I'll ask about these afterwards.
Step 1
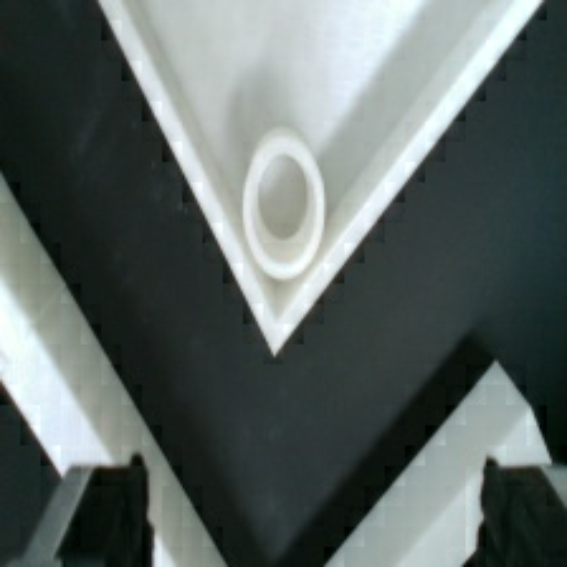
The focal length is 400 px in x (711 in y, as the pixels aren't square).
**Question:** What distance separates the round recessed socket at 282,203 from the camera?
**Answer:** 18.5 cm

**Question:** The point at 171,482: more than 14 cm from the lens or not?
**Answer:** yep

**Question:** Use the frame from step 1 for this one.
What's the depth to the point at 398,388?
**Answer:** 20.4 cm

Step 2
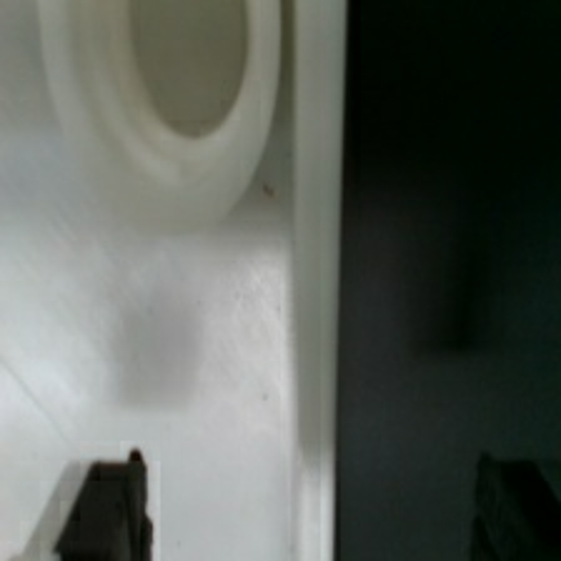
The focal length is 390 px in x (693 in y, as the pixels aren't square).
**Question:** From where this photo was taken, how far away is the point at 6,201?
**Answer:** 10.4 cm

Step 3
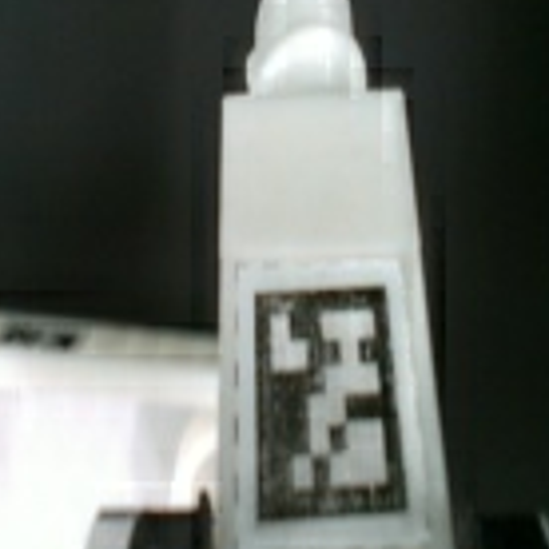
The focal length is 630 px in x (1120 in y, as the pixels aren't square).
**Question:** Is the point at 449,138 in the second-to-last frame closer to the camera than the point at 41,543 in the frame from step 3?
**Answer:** yep

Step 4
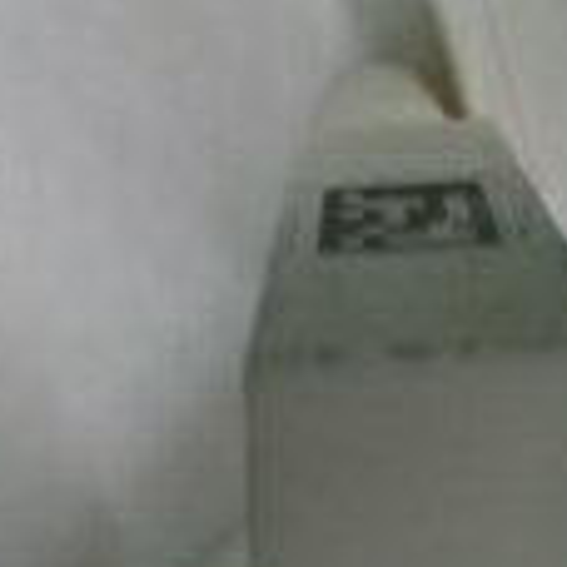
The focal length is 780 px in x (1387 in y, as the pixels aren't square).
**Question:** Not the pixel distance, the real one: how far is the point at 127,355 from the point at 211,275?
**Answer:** 1.9 cm

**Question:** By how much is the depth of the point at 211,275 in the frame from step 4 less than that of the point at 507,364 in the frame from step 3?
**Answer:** 5.4 cm

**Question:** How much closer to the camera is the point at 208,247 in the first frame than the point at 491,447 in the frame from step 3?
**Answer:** 2.9 cm

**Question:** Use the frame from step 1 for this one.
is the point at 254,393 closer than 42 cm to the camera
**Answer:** yep

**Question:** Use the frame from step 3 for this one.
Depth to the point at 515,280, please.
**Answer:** 21.3 cm

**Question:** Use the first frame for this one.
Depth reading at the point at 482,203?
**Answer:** 19.0 cm

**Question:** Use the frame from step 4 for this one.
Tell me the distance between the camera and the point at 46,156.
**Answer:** 15.8 cm

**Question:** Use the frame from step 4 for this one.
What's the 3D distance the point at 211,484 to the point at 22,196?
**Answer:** 4.9 cm

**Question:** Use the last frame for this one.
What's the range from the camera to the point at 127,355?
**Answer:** 16.4 cm

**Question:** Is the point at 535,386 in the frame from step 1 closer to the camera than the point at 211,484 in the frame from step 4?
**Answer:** nope

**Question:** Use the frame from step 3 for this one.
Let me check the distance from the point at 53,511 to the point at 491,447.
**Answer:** 14.5 cm

